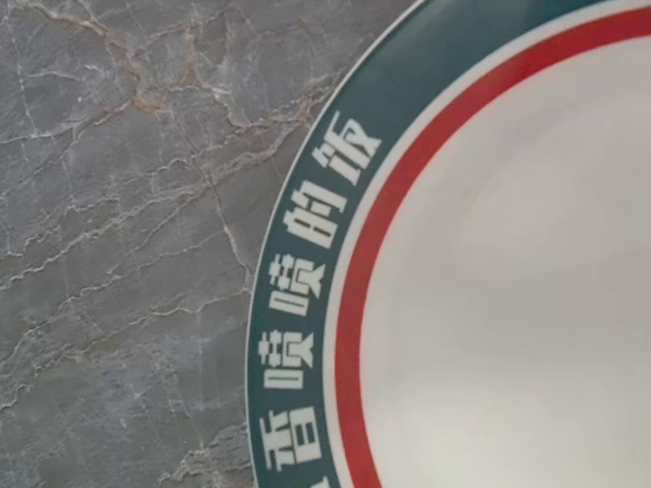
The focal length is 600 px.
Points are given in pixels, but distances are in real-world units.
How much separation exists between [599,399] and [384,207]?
6.9 cm

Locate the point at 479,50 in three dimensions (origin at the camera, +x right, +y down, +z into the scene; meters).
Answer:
(0.040, -0.046, 0.156)

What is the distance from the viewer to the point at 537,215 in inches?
5.89

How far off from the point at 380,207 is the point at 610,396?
0.07 meters

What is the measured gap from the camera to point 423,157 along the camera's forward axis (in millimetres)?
159

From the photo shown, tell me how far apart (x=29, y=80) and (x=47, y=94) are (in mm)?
11

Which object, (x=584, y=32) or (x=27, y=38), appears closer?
(x=584, y=32)

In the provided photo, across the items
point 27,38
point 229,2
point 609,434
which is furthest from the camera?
point 27,38

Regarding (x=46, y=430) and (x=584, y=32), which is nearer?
(x=584, y=32)

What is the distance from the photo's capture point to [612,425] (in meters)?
0.13

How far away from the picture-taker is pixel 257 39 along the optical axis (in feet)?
0.67

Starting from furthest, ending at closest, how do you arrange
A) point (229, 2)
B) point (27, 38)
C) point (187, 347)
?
point (27, 38) > point (229, 2) > point (187, 347)

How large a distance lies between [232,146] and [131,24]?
0.216ft

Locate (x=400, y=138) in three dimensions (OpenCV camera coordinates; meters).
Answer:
(0.020, -0.025, 0.159)

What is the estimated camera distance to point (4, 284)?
8.66 inches

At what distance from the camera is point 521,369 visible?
0.473 feet

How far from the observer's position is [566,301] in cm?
14.4

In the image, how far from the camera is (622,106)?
0.478 ft

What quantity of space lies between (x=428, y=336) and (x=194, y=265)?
80 mm

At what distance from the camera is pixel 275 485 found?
14.3 cm

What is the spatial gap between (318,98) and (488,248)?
7.2cm

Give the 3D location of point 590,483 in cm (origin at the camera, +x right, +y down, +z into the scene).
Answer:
(6.2, 5.2, 13.3)
